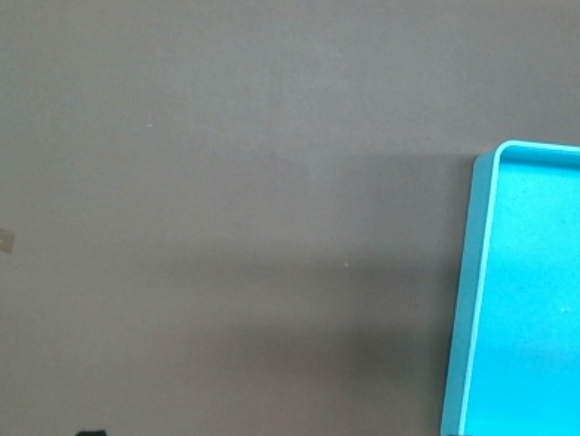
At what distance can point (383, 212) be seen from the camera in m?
0.570

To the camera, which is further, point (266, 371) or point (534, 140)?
point (266, 371)

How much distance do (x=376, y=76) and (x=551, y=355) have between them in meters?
0.335

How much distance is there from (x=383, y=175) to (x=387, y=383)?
215mm

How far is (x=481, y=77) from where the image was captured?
1.810 feet

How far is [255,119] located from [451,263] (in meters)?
0.242

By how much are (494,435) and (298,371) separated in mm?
217

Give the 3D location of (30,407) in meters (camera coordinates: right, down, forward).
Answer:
(-0.275, 0.201, 0.613)

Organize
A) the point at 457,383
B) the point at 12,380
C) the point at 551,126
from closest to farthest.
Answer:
the point at 457,383 → the point at 551,126 → the point at 12,380

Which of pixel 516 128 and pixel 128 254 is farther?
pixel 128 254

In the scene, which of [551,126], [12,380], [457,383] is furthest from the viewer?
[12,380]

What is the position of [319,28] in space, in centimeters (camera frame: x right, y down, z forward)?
(2.9, -18.1, 55.8)

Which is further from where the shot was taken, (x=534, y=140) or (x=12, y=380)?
(x=12, y=380)

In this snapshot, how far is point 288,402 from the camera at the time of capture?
594mm

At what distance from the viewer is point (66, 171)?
1.925 feet

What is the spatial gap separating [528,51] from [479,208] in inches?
6.74

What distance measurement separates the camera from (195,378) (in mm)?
598

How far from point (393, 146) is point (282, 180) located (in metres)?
0.115

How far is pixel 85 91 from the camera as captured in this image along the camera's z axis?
1.896 feet

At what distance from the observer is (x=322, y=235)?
57.6 cm

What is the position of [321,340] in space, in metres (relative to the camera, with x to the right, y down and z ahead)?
(0.033, 0.126, 0.586)

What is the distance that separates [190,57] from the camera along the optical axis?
22.37 inches

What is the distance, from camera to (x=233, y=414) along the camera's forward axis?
1.966ft
